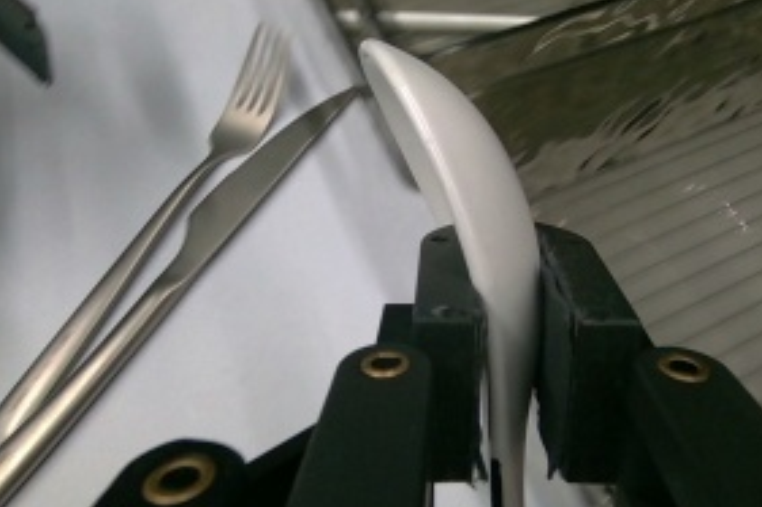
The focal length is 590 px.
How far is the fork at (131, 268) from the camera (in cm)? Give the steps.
Actual size ≈ 19.1 cm
Opposite edges: (31, 414), (283, 48)
Apparent size = √((283 - 31)² + (414 - 48)²) = 444 px
Depth = focal length · actual size / apparent size = 590 · 19.1 / 444 = 25.4 cm
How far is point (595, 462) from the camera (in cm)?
7.3
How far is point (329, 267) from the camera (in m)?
0.23
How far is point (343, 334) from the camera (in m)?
0.22
